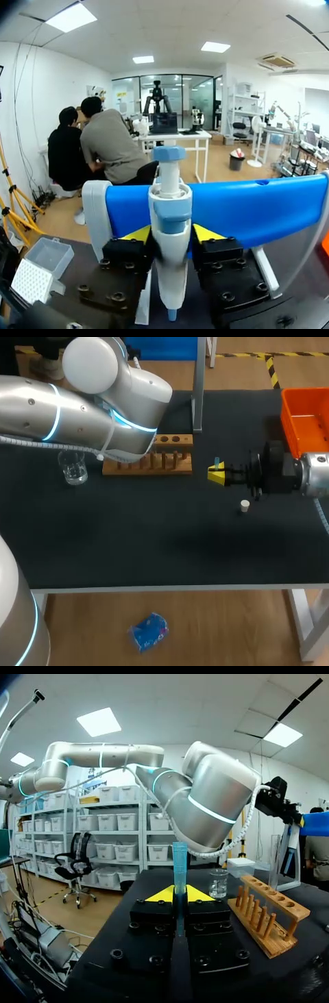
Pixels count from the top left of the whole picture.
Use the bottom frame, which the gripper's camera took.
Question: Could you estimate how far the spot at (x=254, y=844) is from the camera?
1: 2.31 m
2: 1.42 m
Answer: 1

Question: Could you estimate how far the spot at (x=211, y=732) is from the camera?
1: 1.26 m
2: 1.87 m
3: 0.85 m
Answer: 2

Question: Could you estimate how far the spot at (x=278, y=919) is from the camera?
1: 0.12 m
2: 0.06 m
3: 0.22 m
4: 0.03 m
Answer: 3

